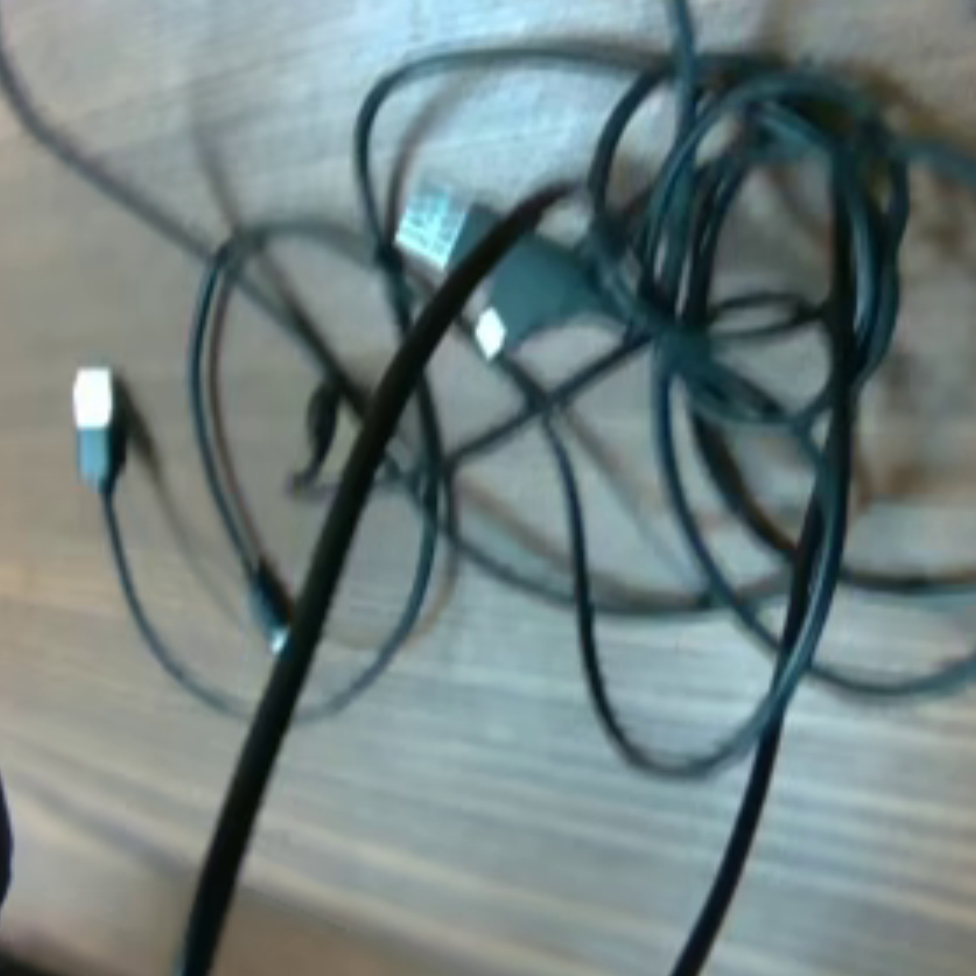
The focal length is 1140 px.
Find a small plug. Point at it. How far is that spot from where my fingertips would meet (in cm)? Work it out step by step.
Where the fingertips would meet: pixel (559, 810), depth ≈ 9.5 cm
Small plug: pixel (103, 428), depth ≈ 33.9 cm
Ahead = object depth - fingertip depth = 33.9 - 9.5 = 24.4 cm
Right of the fingertips ≈ -13.7 cm
Down from the fingertips ≈ -2.4 cm
Straight-line distance = √(ahead² + right² + down²) = √(24.4² + (-13.7)² + (-2.4)²) = 28.1 cm
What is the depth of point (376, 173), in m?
0.26
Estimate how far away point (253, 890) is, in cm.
40.0
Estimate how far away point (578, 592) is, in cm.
26.9
